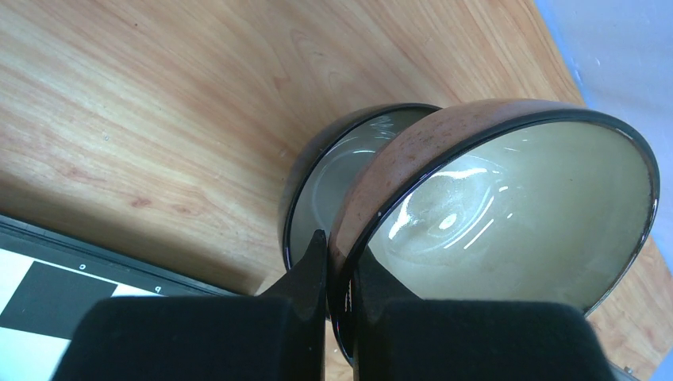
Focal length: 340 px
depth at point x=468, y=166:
6.1 inches
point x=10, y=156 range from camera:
6.0 inches
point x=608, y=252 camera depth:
5.8 inches
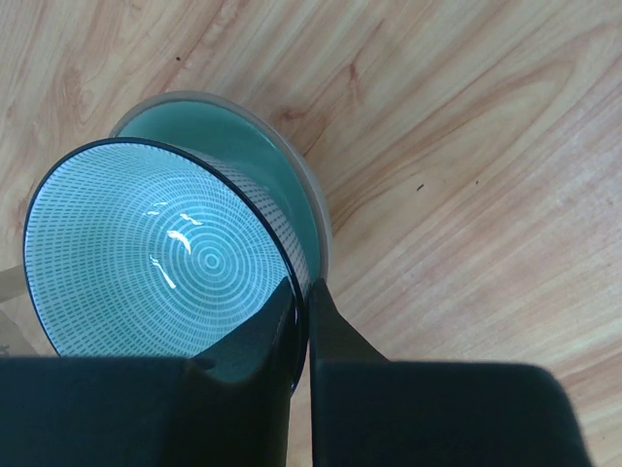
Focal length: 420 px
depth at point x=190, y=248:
7.0 inches
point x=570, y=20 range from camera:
6.0 inches
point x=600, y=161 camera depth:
6.3 inches
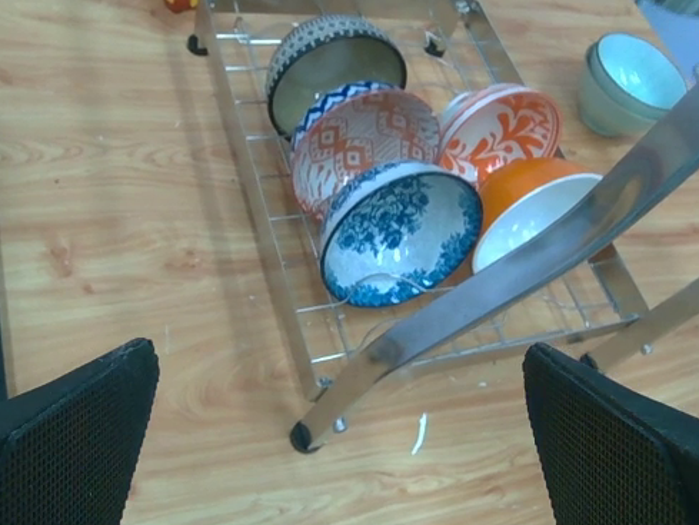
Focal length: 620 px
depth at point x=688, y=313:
17.4 inches
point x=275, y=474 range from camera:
16.0 inches
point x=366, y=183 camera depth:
15.1 inches
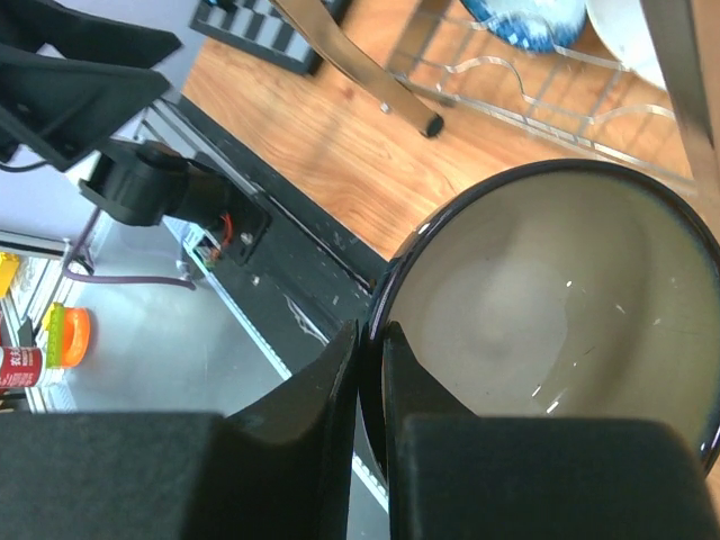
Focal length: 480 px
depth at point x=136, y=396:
26.5 inches
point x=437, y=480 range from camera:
1.2 inches
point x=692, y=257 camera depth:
5.8 inches
